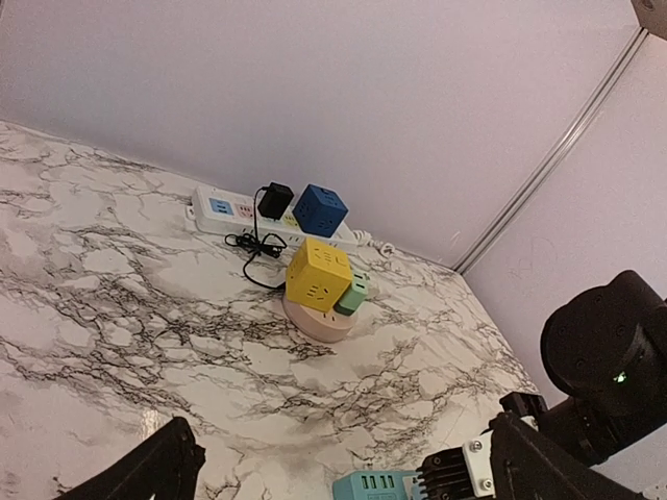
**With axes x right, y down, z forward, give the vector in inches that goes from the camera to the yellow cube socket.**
(-1.0, 0.6, 15.6)

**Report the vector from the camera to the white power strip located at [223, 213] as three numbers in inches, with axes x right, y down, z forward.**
(-6.4, -2.4, 18.6)

